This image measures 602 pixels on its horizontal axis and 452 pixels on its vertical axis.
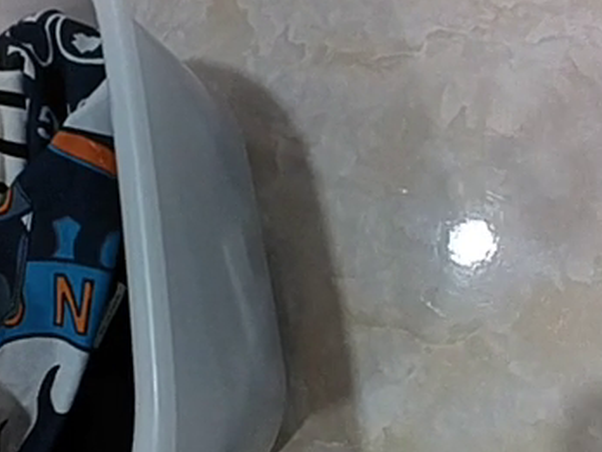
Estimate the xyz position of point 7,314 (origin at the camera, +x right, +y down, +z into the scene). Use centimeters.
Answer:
(-11.2, 3.4, 20.6)

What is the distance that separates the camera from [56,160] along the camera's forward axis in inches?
7.84

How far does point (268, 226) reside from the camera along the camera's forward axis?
0.984 ft

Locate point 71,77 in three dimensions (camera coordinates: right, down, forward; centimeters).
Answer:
(-8.7, -5.8, 21.0)

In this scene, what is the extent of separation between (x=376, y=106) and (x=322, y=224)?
0.06 m

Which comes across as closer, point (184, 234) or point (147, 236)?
point (147, 236)

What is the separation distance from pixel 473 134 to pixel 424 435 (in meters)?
0.14

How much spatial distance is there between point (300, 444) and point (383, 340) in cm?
6.5

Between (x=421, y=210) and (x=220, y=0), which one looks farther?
(x=220, y=0)

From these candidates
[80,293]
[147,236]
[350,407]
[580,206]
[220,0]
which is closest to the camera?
[147,236]

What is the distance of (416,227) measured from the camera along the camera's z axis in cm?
27.2

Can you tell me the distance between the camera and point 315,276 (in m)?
0.29

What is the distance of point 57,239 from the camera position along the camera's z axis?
0.20 meters

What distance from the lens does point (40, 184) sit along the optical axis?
0.20 metres

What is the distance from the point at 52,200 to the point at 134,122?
6.0cm

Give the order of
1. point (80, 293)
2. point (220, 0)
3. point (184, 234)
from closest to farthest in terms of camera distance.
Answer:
point (184, 234) < point (80, 293) < point (220, 0)

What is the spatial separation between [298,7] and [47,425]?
0.25 meters

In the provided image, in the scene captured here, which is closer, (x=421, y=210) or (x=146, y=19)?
(x=421, y=210)

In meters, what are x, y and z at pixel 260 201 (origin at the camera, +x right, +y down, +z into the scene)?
(-0.021, -0.012, 0.304)

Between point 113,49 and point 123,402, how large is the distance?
0.13m

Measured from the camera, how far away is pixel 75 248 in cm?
20.3

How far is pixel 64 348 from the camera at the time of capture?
0.20 meters

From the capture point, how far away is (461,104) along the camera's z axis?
273 millimetres
